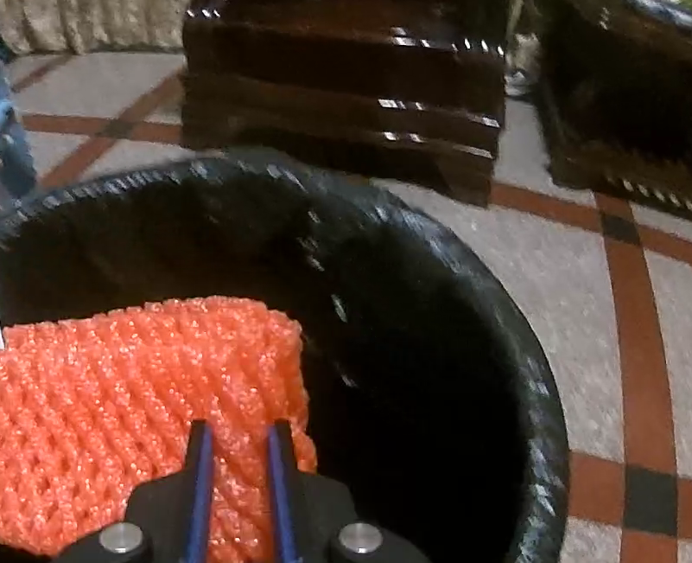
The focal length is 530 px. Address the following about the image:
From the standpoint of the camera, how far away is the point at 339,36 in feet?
3.533

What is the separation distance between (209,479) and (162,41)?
7.581 ft

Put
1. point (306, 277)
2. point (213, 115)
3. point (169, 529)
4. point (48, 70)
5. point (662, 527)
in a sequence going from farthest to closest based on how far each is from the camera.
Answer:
point (48, 70)
point (213, 115)
point (662, 527)
point (306, 277)
point (169, 529)

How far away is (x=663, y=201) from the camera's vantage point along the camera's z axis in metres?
1.351

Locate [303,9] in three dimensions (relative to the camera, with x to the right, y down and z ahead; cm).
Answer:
(-8.1, -69.9, 123.6)

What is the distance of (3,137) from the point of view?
1.359 ft

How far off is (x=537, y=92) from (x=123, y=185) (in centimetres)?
168.1

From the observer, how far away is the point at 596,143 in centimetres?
127.0

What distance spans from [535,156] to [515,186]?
0.692ft

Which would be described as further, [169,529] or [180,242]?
[180,242]

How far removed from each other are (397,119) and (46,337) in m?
1.108

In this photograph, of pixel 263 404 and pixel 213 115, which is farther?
pixel 213 115

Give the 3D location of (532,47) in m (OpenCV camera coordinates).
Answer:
(0.660, -0.779, 1.589)

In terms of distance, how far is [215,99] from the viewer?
124.0 centimetres

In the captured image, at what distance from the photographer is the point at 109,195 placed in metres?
0.293

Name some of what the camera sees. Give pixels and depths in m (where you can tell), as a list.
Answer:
- bin (521,348): 0.216 m
- foam net (134,399)

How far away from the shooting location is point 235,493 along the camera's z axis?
105 mm

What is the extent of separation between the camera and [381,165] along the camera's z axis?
129.3 centimetres
